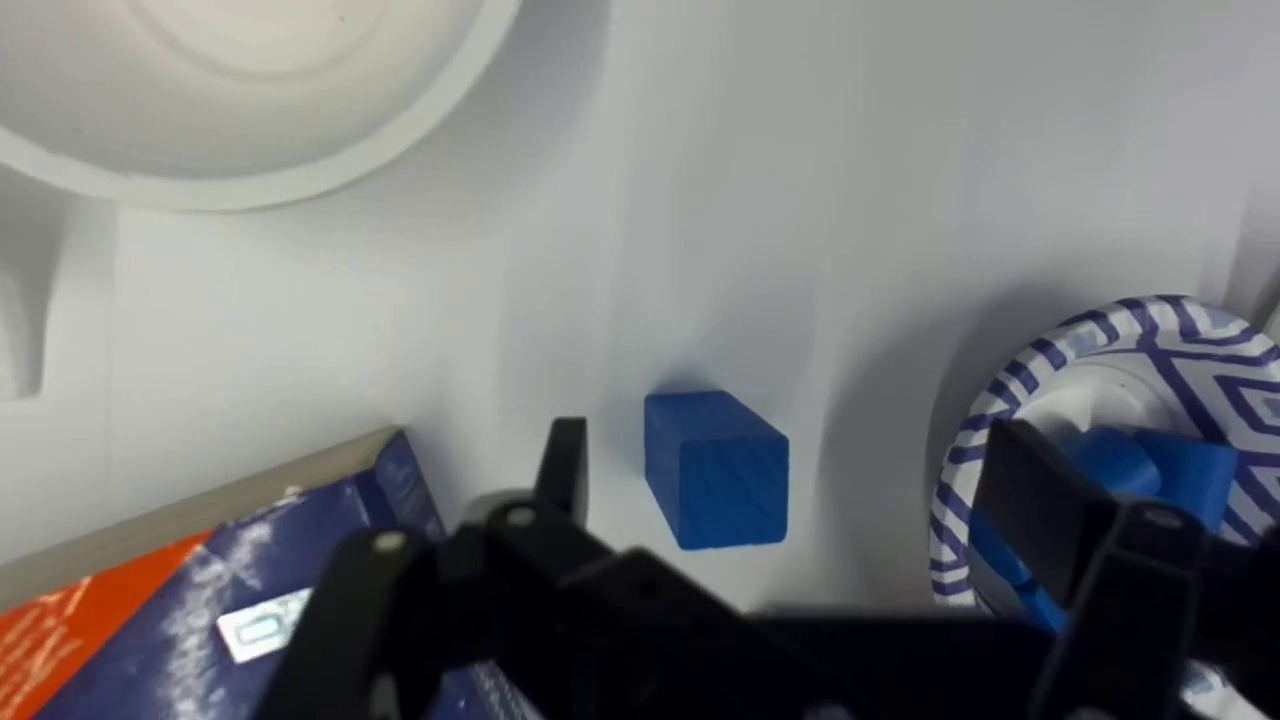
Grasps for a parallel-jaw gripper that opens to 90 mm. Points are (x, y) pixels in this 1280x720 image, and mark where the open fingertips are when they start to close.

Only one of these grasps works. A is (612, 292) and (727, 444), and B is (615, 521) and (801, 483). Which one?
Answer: B

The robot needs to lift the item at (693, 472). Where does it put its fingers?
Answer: [[586, 469], [822, 471]]

